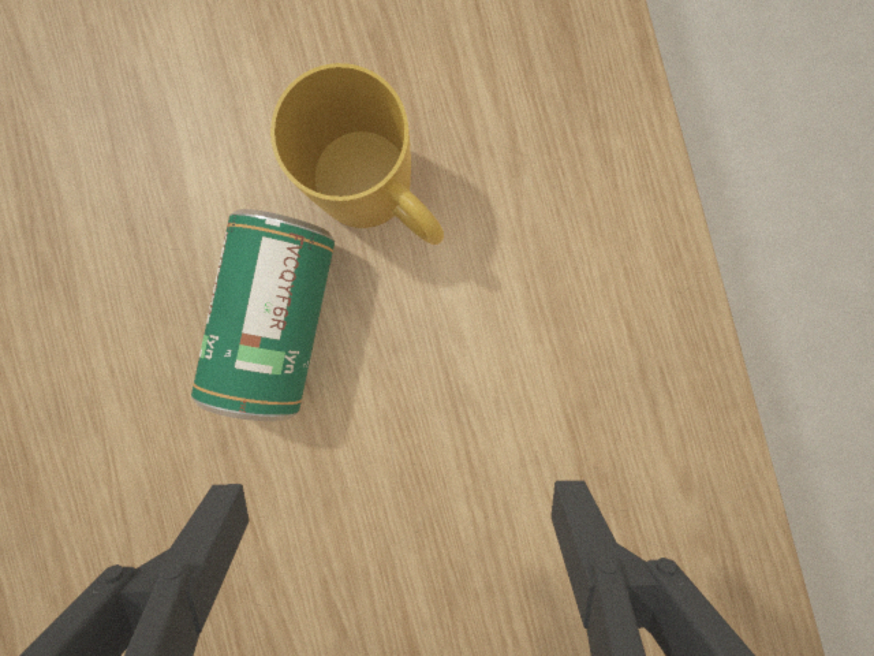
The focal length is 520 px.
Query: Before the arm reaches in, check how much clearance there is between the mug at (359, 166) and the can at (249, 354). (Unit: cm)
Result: 1.0 cm
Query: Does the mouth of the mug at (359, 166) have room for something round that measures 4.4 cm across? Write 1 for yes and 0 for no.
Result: 1
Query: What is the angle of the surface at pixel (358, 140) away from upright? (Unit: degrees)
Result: 89°
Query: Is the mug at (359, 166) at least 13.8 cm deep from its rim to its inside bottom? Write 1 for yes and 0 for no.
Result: 0
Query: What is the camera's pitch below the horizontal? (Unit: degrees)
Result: 89°
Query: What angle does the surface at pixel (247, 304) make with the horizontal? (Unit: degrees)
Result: 1°
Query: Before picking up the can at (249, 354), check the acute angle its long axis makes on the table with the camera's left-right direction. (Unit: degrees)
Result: 78°
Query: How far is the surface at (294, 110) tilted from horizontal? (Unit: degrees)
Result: 89°
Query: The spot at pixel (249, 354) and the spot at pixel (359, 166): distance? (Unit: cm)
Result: 15.1 cm
